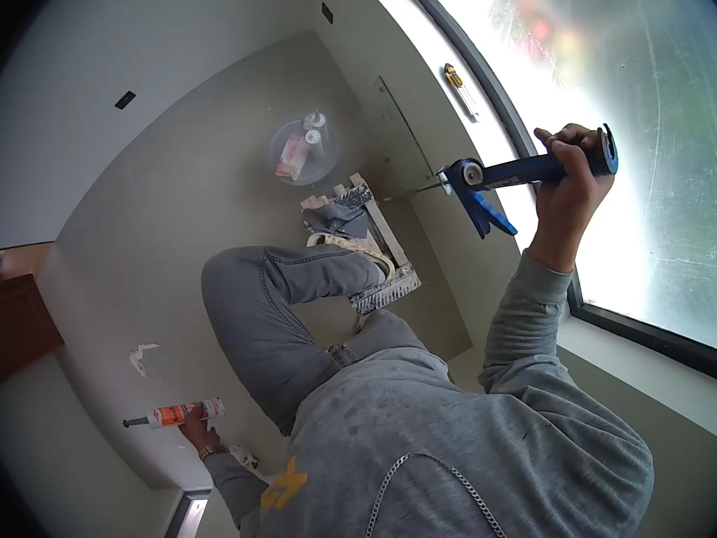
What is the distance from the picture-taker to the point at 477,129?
1.877ft

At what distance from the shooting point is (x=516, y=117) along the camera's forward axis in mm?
535

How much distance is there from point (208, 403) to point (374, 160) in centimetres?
121.9

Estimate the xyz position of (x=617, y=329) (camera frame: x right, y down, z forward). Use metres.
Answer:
(0.665, 0.162, 0.459)

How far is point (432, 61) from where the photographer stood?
544 millimetres

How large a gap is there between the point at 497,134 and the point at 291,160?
2.347ft

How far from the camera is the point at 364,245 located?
914 millimetres

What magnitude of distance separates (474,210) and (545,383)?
0.966 ft

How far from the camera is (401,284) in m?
0.935

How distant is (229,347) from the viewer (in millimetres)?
468

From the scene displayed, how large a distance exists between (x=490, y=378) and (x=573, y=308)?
0.553m

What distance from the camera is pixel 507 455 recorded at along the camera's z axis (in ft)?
0.511

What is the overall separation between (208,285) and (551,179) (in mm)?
593

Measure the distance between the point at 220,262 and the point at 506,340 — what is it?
50.7 centimetres

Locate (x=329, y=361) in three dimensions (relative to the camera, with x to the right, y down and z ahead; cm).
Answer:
(-5.9, 18.1, 51.7)

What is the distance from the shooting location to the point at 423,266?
1.520m

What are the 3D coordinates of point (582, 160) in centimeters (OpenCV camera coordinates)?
(20.1, -9.9, 17.3)

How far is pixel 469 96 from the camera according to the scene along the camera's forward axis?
0.546m
